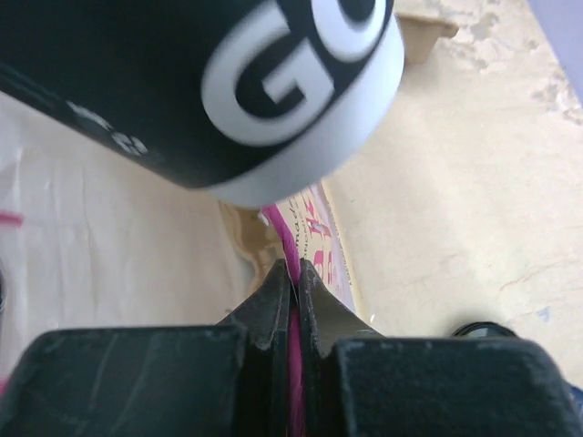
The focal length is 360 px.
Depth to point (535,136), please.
46.2cm
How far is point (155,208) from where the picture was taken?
41.6cm
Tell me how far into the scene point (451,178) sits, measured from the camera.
44.6cm
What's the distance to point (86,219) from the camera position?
41.1cm
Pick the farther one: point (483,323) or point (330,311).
Point (483,323)
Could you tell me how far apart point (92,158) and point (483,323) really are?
49.7cm
